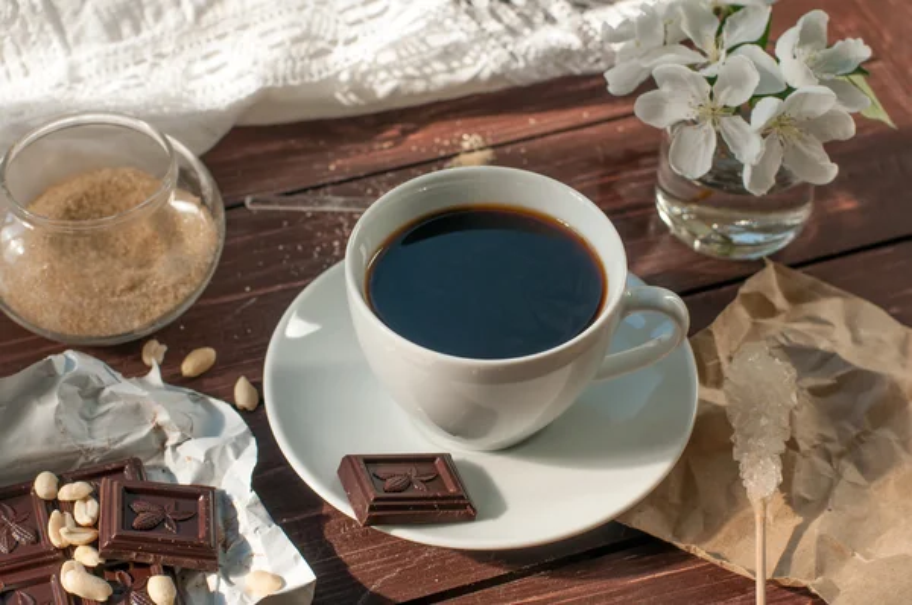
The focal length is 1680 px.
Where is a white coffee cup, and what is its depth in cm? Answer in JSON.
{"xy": [497, 382], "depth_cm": 53.7}
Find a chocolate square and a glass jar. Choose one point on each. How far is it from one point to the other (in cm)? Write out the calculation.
Chocolate square: pixel (405, 488), depth ≈ 55.2 cm
Glass jar: pixel (730, 209), depth ≈ 65.7 cm
Offset across the image ≈ 15.8 cm
Depth offset = 65.7 − 55.2 = 10.5 cm
Total distance = √(offset across the image² + depth offset²) = √(15.8² + 10.5²) = 19.0 cm
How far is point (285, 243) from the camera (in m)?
0.68
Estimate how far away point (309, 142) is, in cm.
73.2
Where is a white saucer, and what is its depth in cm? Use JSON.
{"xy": [497, 482], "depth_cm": 56.8}
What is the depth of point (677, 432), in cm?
57.5
